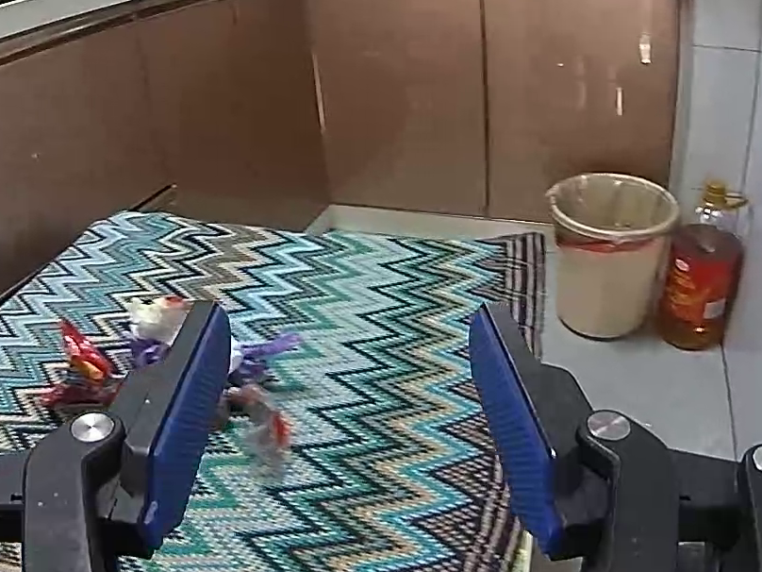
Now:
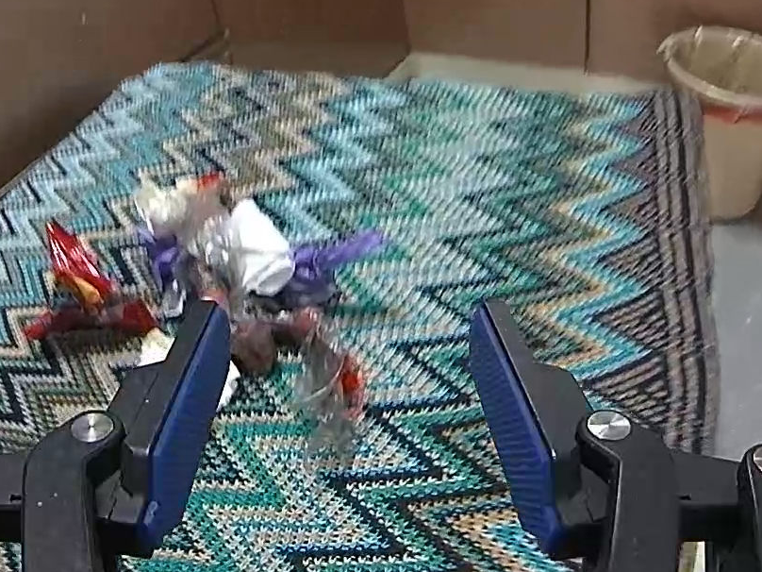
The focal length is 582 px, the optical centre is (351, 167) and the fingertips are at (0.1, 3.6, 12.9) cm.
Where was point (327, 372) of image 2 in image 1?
[265, 421]
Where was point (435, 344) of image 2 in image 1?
[338, 408]
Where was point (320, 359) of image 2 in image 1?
[260, 413]
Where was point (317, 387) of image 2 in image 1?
[259, 431]
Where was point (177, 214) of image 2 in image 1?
[156, 322]
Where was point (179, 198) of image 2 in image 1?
[156, 310]
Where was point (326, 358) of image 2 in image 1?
[265, 412]
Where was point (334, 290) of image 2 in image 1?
[268, 375]
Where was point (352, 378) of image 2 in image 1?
[282, 427]
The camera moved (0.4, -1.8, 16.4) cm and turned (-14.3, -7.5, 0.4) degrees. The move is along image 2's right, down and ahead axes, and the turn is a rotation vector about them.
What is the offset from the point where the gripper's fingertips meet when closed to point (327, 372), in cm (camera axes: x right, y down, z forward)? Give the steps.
In image 1: (265, 421)
Lens distortion: too large to triangulate
Estimated depth: about 28.3 cm
Right of the camera: about -1.2 cm
Down from the camera: about 10.4 cm
Offset = (right, down, depth) - fingertips = (-1.2, 10.4, 28.3) - (0.1, 3.6, 12.9) = (-1.3, 6.8, 15.4) cm
Between the fingers? no
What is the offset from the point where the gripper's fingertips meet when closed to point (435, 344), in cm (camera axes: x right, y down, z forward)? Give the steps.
In image 1: (338, 408)
Lens distortion: too large to triangulate
Estimated depth: about 30.6 cm
Right of the camera: about 4.6 cm
Down from the camera: about 9.7 cm
Offset = (right, down, depth) - fingertips = (4.6, 9.7, 30.6) - (0.1, 3.6, 12.9) = (4.5, 6.1, 17.7) cm
Between the fingers? no
